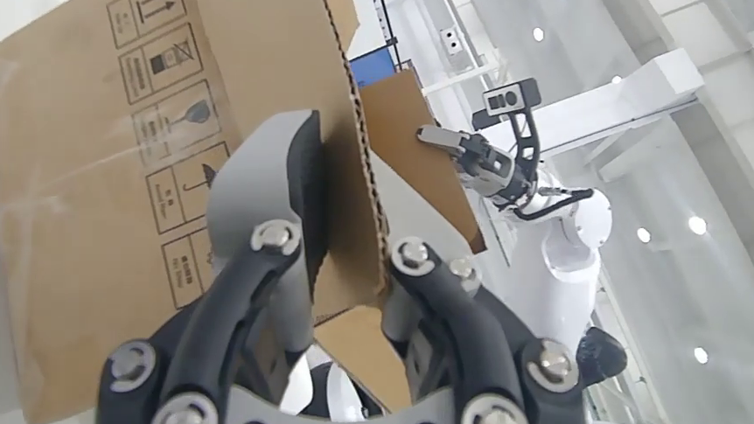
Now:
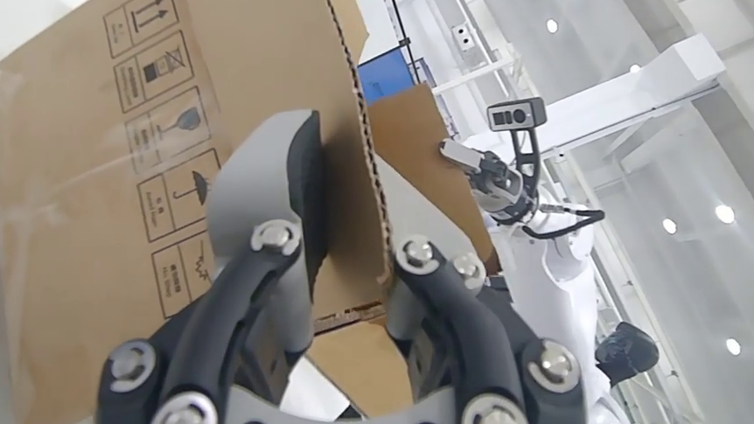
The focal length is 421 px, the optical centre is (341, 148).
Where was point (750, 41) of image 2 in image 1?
[729, 57]
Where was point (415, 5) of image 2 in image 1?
[404, 7]
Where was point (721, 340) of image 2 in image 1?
[689, 348]
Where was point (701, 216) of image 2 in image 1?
[674, 227]
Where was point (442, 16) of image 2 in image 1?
[431, 19]
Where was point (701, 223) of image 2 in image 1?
[674, 234]
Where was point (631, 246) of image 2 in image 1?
[606, 254]
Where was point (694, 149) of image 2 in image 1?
[670, 161]
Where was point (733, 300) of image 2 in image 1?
[702, 310]
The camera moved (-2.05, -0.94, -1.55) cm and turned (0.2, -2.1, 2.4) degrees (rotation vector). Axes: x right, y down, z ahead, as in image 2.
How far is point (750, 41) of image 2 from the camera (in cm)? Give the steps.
Same point in image 1: (729, 57)
Lens distortion: too large to triangulate
Depth by eye ~ 538.1 cm
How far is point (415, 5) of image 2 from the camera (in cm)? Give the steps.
Same point in image 1: (404, 7)
Lens distortion: small
Without the rotation = (404, 7) rotated by (-0.2, 2.1, -2.4) degrees = (414, 5)
Parallax in x = 414 - 415 = -1 px, too small to triangulate
Depth by eye ~ 721.6 cm
